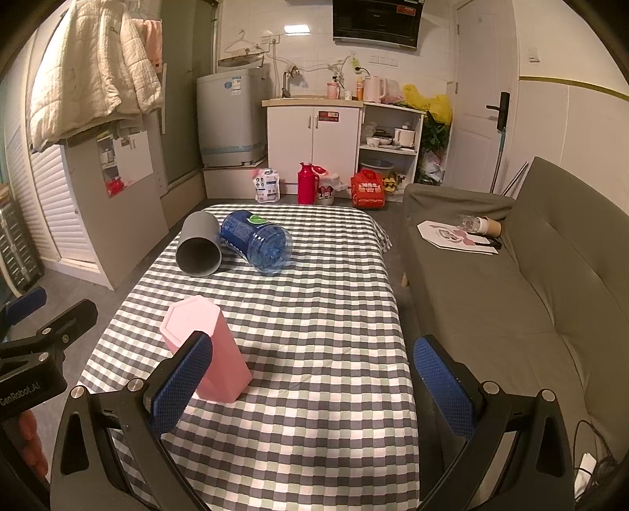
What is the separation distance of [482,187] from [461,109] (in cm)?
74.7

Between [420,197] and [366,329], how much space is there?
830mm

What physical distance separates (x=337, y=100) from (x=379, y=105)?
1.041 feet

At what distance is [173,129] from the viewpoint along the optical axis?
1.31 metres

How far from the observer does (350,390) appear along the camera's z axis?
0.693ft

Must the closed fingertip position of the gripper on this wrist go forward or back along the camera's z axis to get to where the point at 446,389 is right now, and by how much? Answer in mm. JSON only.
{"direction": "back", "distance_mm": 58}

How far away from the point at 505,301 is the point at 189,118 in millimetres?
2190

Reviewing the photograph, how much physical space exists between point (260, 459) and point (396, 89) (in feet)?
7.32

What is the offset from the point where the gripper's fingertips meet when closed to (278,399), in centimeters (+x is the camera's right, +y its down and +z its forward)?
(-3.5, 9.2, 7.4)

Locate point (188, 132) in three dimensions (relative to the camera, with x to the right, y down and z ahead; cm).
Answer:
(-97.9, -102.4, 150.1)

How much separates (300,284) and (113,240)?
1207mm

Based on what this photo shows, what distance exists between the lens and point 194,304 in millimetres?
175

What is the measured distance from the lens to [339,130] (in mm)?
1596

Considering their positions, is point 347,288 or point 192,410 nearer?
point 192,410

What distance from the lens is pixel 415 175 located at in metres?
1.91

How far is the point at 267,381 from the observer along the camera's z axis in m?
0.22

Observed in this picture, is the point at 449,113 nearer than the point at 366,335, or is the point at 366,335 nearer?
the point at 366,335

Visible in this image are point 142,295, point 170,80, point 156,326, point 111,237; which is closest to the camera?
point 156,326

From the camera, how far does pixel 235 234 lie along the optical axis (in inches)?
13.58

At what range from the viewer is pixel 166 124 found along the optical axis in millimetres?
1221

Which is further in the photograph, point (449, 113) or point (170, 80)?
point (449, 113)

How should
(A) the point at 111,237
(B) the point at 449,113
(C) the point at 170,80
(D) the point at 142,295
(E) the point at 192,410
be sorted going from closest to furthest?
(E) the point at 192,410 < (D) the point at 142,295 < (A) the point at 111,237 < (C) the point at 170,80 < (B) the point at 449,113

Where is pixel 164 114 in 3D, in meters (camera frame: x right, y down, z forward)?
(-1.009, -1.008, 1.169)

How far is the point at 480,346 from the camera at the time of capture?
46.4cm

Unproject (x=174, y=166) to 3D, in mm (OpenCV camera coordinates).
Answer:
(-1020, -712, 1453)

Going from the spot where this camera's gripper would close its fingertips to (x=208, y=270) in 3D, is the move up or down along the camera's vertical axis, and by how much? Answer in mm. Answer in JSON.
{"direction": "up", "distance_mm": 26}

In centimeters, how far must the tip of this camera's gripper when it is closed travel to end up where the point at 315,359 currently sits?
12.7
